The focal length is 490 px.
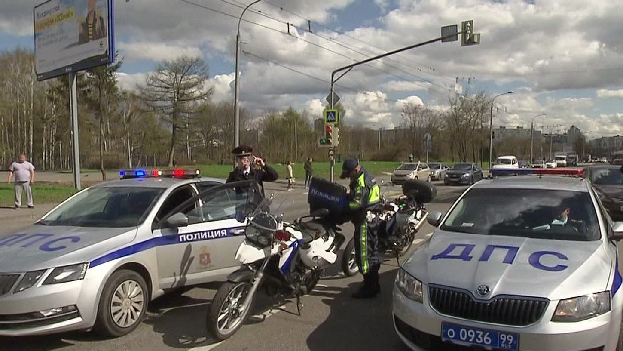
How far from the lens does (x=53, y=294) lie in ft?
13.7

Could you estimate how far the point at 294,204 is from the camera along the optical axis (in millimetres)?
17701

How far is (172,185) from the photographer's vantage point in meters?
5.77

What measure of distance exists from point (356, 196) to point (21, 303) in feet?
11.1

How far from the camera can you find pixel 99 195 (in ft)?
19.2

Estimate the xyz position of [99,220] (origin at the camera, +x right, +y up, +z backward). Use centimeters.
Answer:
(-220, -47, -528)

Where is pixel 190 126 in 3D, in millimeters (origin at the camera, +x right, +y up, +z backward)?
(-12579, 5134, -52152)

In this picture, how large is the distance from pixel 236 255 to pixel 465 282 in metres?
2.18

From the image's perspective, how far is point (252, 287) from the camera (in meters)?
4.75

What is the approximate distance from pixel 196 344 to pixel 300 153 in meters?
71.7

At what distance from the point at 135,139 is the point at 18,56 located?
14518mm

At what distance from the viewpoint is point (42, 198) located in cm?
1944

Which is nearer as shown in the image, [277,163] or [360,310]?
[360,310]

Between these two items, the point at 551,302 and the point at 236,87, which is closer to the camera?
the point at 551,302

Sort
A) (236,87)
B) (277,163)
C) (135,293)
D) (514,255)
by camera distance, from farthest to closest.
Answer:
1. (277,163)
2. (236,87)
3. (135,293)
4. (514,255)

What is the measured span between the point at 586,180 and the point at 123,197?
17.4 ft

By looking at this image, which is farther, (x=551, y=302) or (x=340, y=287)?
(x=340, y=287)

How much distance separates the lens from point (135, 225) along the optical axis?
507cm

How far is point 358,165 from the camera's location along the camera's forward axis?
5.97 metres

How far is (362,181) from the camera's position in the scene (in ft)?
19.0

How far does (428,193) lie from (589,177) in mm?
8267

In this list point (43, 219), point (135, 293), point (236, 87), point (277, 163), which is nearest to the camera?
point (135, 293)

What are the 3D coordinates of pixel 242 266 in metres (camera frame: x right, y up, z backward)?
(-0.67, -0.88, -4.87)
